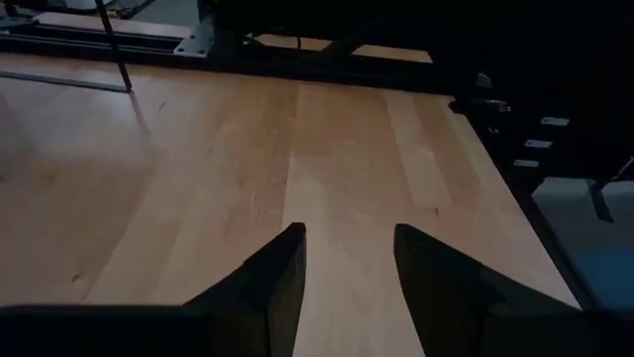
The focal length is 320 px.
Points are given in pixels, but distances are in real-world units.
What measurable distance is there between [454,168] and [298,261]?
1.123ft

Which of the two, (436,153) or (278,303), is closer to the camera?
(278,303)

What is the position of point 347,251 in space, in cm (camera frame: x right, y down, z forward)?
(2.4, 6.1, 28.0)

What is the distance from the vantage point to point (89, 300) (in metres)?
0.23

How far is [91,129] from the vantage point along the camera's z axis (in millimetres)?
371

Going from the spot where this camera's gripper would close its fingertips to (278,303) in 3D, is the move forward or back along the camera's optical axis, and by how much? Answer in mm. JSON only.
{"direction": "back", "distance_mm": 45}

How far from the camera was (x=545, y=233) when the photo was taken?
1.038 ft

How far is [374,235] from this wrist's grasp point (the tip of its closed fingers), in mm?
193

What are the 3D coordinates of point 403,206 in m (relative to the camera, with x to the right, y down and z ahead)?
(0.086, 0.026, 0.327)

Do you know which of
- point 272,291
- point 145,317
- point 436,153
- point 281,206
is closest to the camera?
point 145,317

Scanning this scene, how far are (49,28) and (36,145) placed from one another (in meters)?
0.33

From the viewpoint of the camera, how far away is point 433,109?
48.6cm

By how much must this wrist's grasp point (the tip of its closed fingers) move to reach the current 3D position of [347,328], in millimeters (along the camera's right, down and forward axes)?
(10, 87, 121)

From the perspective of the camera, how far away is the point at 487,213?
1.085ft

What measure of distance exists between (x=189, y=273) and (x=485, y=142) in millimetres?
395

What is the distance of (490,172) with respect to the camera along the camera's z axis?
384 millimetres

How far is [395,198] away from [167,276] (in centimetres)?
22.3

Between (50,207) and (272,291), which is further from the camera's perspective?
(50,207)

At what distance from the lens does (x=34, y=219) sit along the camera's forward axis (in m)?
0.27

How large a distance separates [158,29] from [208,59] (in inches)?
7.20

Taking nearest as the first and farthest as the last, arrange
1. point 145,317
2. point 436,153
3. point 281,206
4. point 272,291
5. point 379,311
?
1. point 145,317
2. point 272,291
3. point 379,311
4. point 281,206
5. point 436,153

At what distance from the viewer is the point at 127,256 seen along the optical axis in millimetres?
255

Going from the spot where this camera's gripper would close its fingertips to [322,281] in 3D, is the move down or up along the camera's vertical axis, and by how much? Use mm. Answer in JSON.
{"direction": "down", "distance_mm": 60}

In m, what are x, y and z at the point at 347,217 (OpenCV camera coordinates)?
(0.027, 0.035, 0.308)

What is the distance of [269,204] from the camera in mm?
310

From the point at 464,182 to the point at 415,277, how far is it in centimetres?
31.0

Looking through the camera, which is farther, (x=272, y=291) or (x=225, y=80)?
(x=225, y=80)
